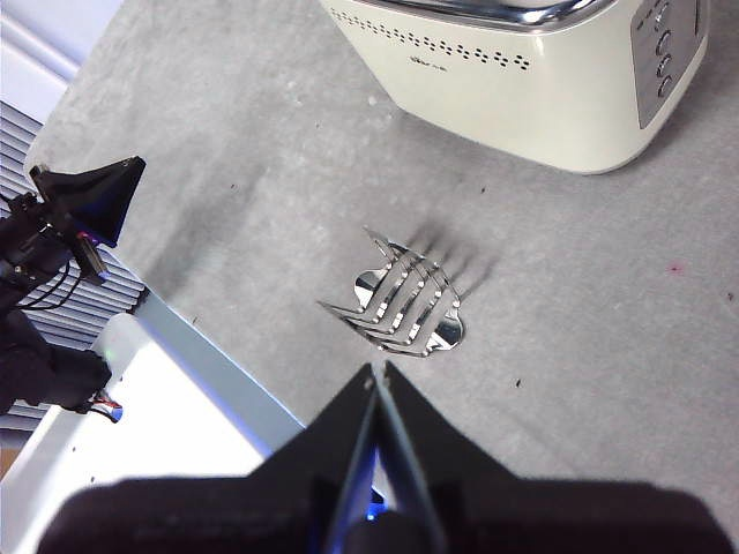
**How far left or right of the fingertips is the toaster @ x=520, y=69? Measure in inches. Use a full sentence.**
Compared with the fingertips, the toaster @ x=520, y=69 sits off to the side by 3 inches to the right.

**Should the end effector go left or right so it's aligned with the rack @ x=403, y=298? Use a full sentence.**
To grasp the rack @ x=403, y=298, the jaws have to slide right.

**After going 7 inches forward, am I still short of the rack @ x=403, y=298?**
yep

**If I want the jaws centered on the toaster @ x=520, y=69 vertically in the wrist view, how far up or down do I go? Measure in inches. Use a full sentence.**
Looking through the wrist camera, the vertical separation between the gripper's forward line and the toaster @ x=520, y=69 is 3 inches up.

